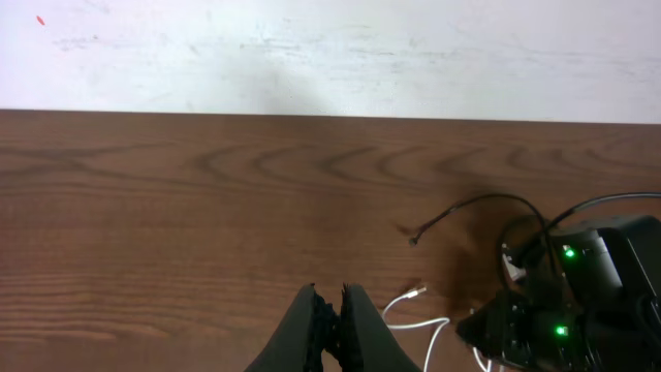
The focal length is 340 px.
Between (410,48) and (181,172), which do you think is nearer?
(410,48)

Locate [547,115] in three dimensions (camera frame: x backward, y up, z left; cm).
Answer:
(-63.6, 13.6, -41.1)

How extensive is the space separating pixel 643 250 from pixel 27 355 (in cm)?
60.5

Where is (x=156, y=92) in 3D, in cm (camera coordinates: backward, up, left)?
(-53.1, 15.0, 28.1)

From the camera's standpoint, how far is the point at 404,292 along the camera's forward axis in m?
0.462

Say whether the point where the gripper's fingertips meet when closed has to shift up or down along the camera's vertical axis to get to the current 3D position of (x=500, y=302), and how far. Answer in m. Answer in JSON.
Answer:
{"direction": "down", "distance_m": 0.078}

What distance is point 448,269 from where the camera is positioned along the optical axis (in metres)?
0.485

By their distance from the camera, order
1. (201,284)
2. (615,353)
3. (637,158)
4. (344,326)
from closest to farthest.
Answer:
(344,326) → (615,353) → (201,284) → (637,158)

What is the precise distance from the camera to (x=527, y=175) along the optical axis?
0.582 metres

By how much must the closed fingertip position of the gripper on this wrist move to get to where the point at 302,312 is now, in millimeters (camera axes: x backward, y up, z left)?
(20, 5, 6)

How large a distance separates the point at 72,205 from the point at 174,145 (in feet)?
0.533

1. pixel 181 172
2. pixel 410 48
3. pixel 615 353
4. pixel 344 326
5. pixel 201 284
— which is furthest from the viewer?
pixel 181 172

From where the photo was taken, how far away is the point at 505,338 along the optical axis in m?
0.303

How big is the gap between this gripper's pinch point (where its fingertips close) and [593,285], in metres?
0.245

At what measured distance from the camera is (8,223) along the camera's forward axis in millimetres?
454

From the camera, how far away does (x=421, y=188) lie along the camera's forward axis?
0.548 metres

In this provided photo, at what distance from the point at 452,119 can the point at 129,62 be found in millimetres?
541

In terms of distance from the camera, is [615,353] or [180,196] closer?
[615,353]

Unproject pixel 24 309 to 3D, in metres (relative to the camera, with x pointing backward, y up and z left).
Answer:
(-0.407, -0.151, 0.379)

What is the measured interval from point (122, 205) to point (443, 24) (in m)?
0.519

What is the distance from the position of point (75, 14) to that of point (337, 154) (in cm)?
39.3

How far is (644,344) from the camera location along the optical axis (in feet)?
0.730

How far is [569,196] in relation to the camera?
0.569 meters

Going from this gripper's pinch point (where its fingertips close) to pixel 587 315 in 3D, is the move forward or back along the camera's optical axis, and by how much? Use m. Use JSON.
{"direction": "forward", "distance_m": 0.159}

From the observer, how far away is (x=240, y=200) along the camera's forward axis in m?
0.504

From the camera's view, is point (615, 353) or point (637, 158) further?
point (637, 158)

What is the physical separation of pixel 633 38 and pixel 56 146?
0.887 meters
